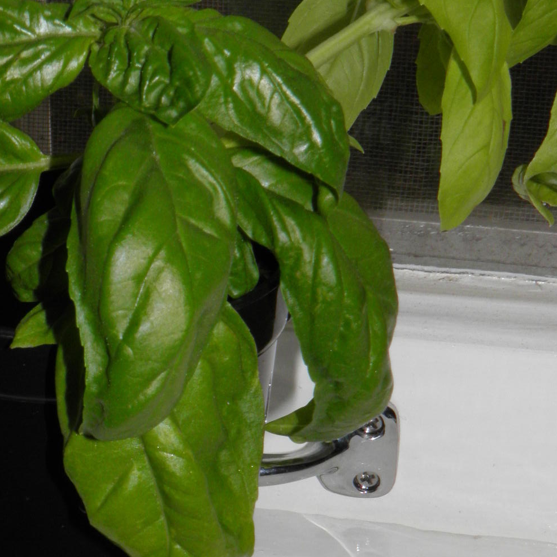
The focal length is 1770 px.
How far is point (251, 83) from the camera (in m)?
0.346
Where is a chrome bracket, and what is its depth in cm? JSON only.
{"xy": [344, 461], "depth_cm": 54.7}
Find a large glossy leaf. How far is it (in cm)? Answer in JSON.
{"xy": [148, 265], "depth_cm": 33.4}
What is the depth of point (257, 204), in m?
0.373
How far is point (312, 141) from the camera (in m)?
0.345
